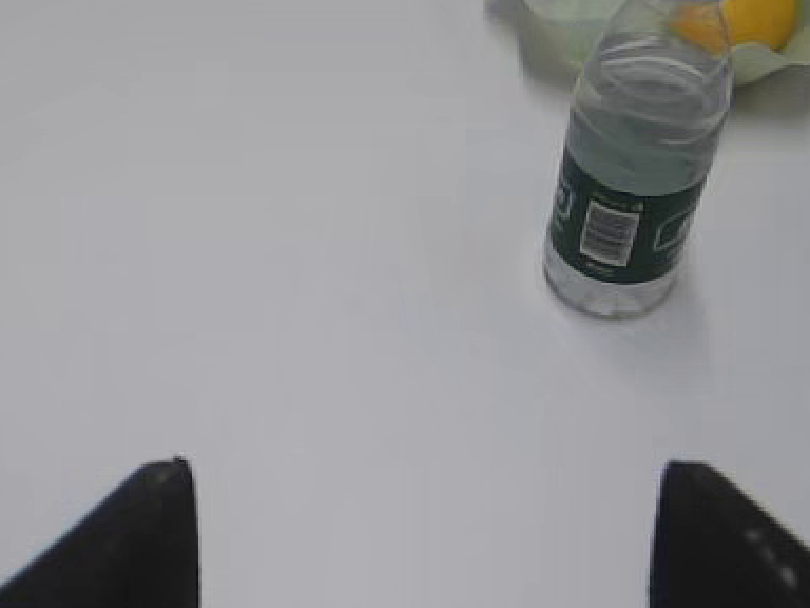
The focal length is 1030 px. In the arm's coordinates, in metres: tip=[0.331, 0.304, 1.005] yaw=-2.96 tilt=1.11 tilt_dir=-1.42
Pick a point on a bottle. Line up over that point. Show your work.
Bottle: at (635, 140)
Spot straight below the gripper: below the image
Offset right in the image ≈ 0.094 m
Offset up in the image ≈ 0.236 m
Image right, in the arm's axes = (cos(yaw), sin(yaw)) = (cos(-2.96), sin(-2.96)) = (-0.984, -0.181)
Image up, in the arm's axes = (-sin(yaw), cos(yaw)) = (0.181, -0.984)
Move = offset right × image right + offset up × image up = 0.094 × (-0.984, -0.181) + 0.236 × (0.181, -0.984) = (-0.050, -0.249) m
New position = tip + move = (0.331, 0.304) + (-0.050, -0.249) = (0.281, 0.055) m
Length of the move = √((-0.050)² + (-0.249)²) = 0.254 m
Lined up before moving (within 0.02 m)? 0.254 ≥ 0.02, so no
